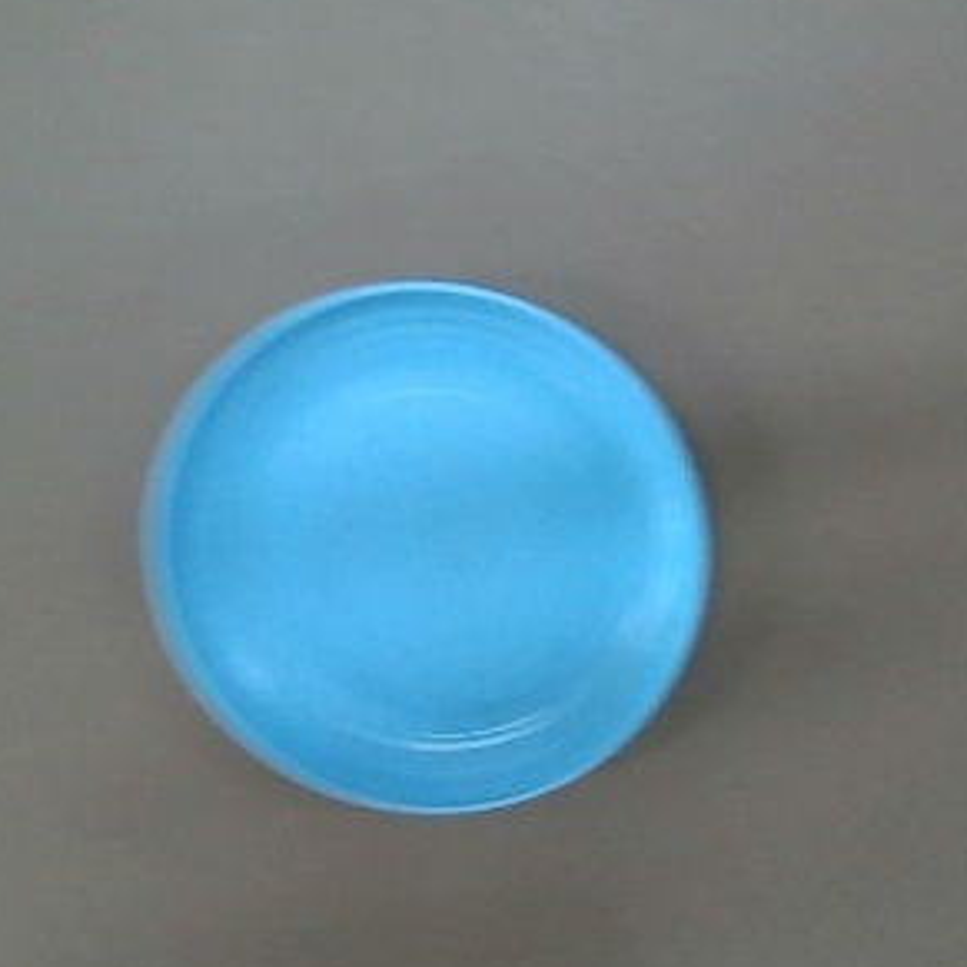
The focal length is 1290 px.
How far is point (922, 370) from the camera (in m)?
0.47
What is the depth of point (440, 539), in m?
0.48
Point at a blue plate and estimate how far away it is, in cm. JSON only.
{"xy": [427, 536], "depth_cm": 47.8}
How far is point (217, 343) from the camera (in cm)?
46.4
